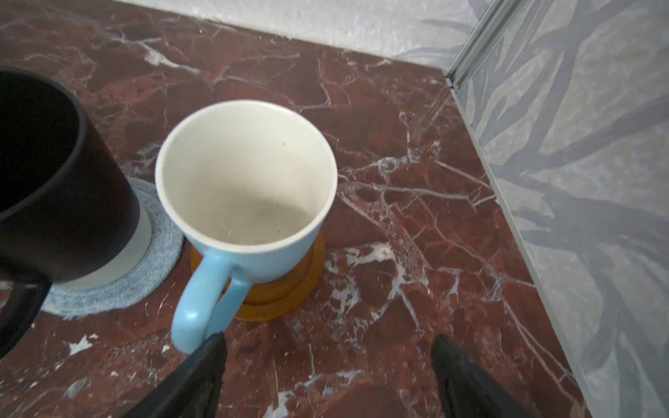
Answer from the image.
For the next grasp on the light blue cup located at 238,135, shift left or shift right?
left
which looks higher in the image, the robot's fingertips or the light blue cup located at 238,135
the light blue cup located at 238,135
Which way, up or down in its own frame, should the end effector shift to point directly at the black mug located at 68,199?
up
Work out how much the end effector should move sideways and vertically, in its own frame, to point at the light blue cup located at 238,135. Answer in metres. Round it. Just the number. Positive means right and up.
(-0.05, 0.06)
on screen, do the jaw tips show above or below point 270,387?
above
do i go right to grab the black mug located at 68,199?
no
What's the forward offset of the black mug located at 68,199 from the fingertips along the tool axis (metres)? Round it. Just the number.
0.03
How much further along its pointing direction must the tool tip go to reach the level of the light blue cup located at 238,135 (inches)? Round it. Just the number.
3
